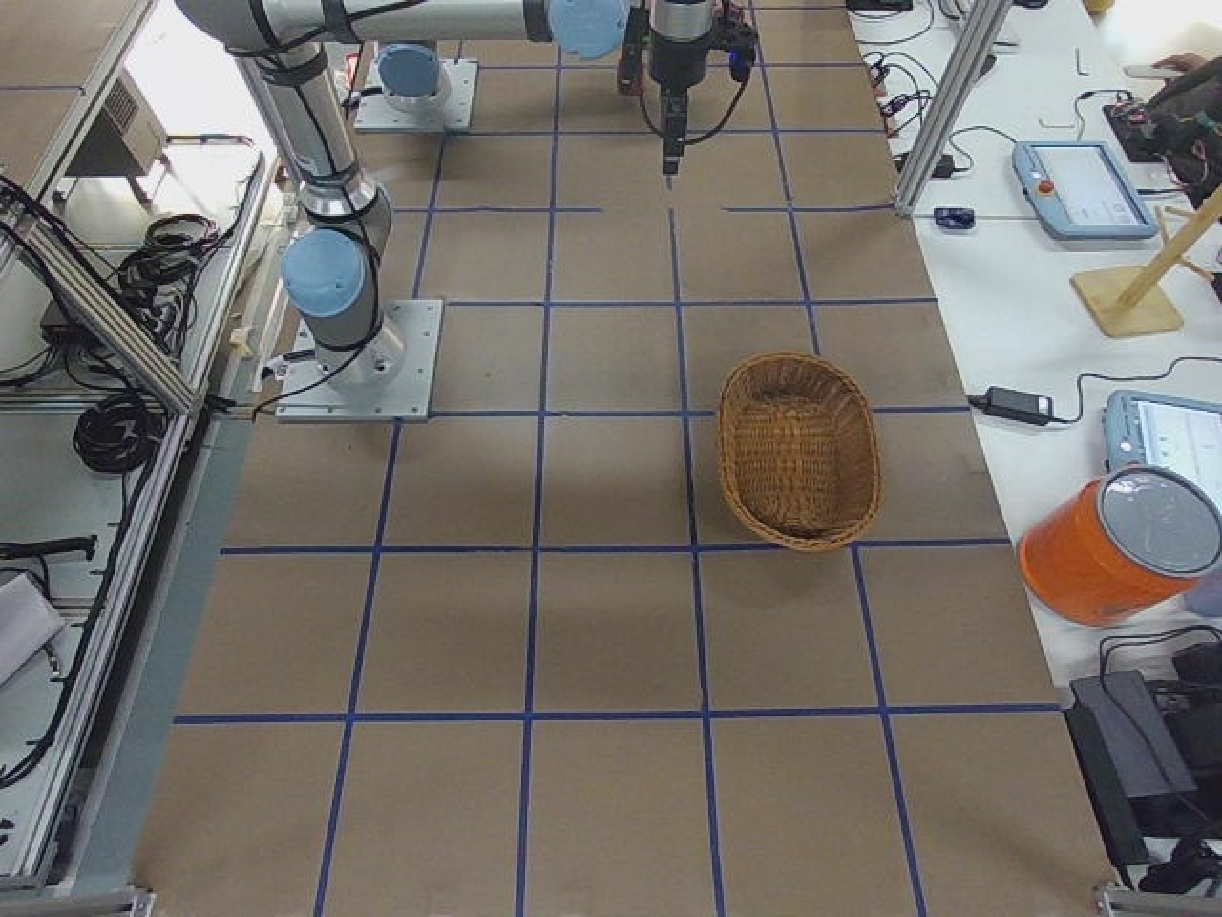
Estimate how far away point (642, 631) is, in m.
1.002
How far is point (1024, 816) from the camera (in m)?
0.882
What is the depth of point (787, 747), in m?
0.925
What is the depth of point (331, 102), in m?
0.942
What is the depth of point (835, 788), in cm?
90.0
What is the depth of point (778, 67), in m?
1.667
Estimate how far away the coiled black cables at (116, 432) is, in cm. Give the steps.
True size ≈ 21.4 cm
Opposite edges: (98, 469), (135, 395)
Size in pixels = √((135 − 98)² + (469 − 395)²) = 83 px
Focal length ≈ 700 px
Distance from the camera = focal length × true size / size in pixels = 700 × 21.4 / 83 = 180.5 cm
